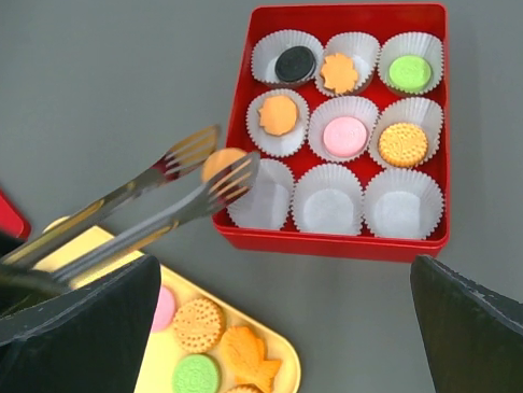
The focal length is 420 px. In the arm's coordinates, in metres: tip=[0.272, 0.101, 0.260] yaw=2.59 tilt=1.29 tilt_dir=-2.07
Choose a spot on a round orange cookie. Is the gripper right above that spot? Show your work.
Round orange cookie: pixel (404, 143)
Going straight down, the gripper lands at: (329, 340)
Gap right in the picture ≈ 0.078 m
Gap up in the picture ≈ 0.180 m
Picture right, in the arm's axes = (cos(yaw), sin(yaw)) = (cos(2.59), sin(2.59)) = (-0.852, 0.524)
Picture up, in the arm's axes = (-sin(yaw), cos(yaw)) = (-0.524, -0.852)
Move = gap right × picture right + gap up × picture up = 0.078 × (-0.852, 0.524) + 0.180 × (-0.524, -0.852) = (-0.161, -0.112) m
Goal = tip + move = (0.272, 0.101) + (-0.161, -0.112) = (0.111, -0.011) m
Length of the move = √((-0.161)² + (-0.112)²) = 0.196 m
Lined up (within 0.02 m)? 0.196 ≥ 0.02, so no
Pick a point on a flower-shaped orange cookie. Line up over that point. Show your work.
Flower-shaped orange cookie: pixel (339, 73)
Going straight down, the gripper lands at: (329, 340)
Gap right in the picture ≈ 0.020 m
Gap up in the picture ≈ 0.267 m
Picture right, in the arm's axes = (cos(yaw), sin(yaw)) = (cos(2.59), sin(2.59)) = (-0.852, 0.524)
Picture up, in the arm's axes = (-sin(yaw), cos(yaw)) = (-0.524, -0.852)
Move = gap right × picture right + gap up × picture up = 0.020 × (-0.852, 0.524) + 0.267 × (-0.524, -0.852) = (-0.157, -0.217) m
Goal = tip + move = (0.272, 0.101) + (-0.157, -0.217) = (0.115, -0.116) m
Length of the move = √((-0.157)² + (-0.217)²) = 0.268 m
Already lined up (within 0.02 m)? 0.268 ≥ 0.02, so no
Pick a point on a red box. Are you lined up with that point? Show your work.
Red box: pixel (386, 19)
Going straight down, the gripper lands at: (329, 340)
Gap right in the picture ≈ 0.072 m
Gap up in the picture ≈ 0.314 m
Picture right, in the arm's axes = (cos(yaw), sin(yaw)) = (cos(2.59), sin(2.59)) = (-0.852, 0.524)
Picture up, in the arm's axes = (-sin(yaw), cos(yaw)) = (-0.524, -0.852)
Move = gap right × picture right + gap up × picture up = 0.072 × (-0.852, 0.524) + 0.314 × (-0.524, -0.852) = (-0.226, -0.230) m
Goal = tip + move = (0.272, 0.101) + (-0.226, -0.230) = (0.046, -0.129) m
Length of the move = √((-0.226)² + (-0.230)²) = 0.322 m
Lined up (within 0.02 m)? 0.322 ≥ 0.02, so no
